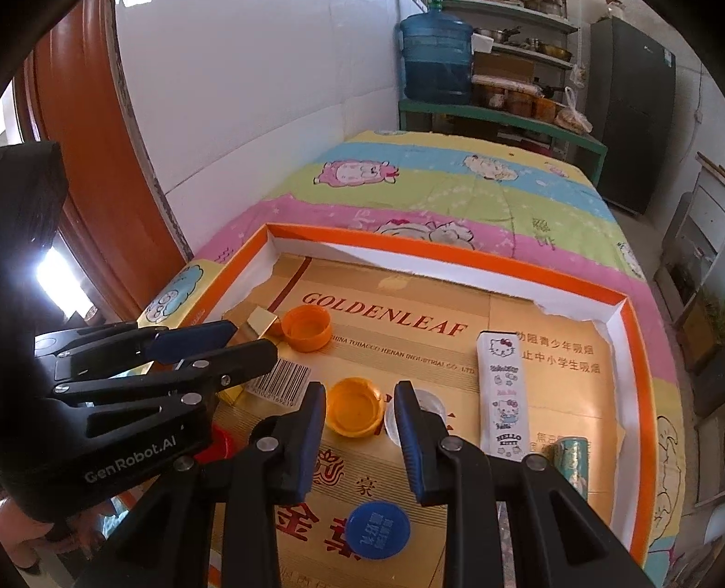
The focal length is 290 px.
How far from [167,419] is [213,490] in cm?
2.4

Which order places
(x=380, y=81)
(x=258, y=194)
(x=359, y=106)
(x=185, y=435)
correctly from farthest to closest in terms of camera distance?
(x=380, y=81) → (x=359, y=106) → (x=258, y=194) → (x=185, y=435)

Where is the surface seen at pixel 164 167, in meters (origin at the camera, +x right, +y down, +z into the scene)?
(-0.197, -0.132, 0.212)

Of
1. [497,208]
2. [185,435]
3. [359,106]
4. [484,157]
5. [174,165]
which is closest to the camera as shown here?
[185,435]

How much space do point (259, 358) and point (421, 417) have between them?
0.083 meters

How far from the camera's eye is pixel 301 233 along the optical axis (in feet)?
0.726

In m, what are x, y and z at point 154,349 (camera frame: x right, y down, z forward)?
(-0.110, 0.027, 0.118)

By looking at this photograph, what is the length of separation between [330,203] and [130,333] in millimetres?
248

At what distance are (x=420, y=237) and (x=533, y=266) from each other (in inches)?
4.14

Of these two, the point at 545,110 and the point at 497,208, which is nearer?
the point at 497,208

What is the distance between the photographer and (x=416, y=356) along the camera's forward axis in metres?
0.161

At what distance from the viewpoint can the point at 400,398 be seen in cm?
10.2

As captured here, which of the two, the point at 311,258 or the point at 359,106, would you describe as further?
the point at 359,106

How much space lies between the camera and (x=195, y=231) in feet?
0.904

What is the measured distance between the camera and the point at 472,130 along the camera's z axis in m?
1.446

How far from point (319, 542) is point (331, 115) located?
0.617 m

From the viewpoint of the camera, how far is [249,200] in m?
0.345

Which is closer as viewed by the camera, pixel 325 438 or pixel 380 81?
pixel 325 438

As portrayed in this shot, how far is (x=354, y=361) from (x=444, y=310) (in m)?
0.071

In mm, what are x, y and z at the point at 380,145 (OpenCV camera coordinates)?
(34, -274, 470)

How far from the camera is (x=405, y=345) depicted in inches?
6.61

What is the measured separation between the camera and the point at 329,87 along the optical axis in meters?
0.447

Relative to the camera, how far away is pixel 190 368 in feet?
0.309
